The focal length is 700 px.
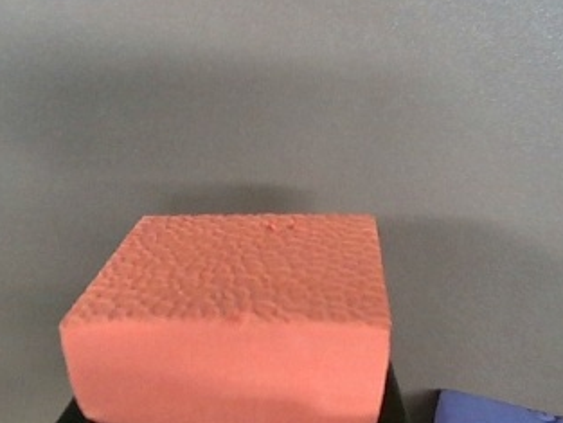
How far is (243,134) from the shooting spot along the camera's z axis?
0.23m

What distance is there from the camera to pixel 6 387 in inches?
10.37

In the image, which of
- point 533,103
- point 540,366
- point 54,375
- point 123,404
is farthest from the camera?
point 54,375

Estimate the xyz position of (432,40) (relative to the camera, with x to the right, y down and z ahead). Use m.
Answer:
(0.047, -0.053, 0.211)

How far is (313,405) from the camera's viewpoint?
0.414 feet

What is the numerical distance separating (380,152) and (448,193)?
2.5 cm

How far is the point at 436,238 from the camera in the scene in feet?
0.74

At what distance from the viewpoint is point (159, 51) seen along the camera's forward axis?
0.736 ft

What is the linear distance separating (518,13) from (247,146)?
3.72 inches

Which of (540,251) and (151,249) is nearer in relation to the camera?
(151,249)

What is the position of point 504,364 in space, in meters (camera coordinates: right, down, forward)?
(0.073, 0.049, 0.233)

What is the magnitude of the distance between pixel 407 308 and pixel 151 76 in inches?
4.47

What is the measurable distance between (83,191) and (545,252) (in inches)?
6.07

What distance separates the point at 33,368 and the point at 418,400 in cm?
13.7

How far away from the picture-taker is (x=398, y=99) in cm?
21.7

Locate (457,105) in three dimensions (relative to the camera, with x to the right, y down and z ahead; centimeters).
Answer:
(5.5, -3.3, 21.4)

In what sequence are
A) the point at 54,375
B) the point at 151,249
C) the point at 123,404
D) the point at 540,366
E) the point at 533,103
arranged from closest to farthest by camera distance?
the point at 123,404
the point at 151,249
the point at 533,103
the point at 540,366
the point at 54,375

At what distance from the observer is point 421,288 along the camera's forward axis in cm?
23.1

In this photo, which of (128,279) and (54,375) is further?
(54,375)

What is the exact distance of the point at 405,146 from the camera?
8.67 inches

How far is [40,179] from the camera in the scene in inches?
9.51

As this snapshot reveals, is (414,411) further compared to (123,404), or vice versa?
(414,411)
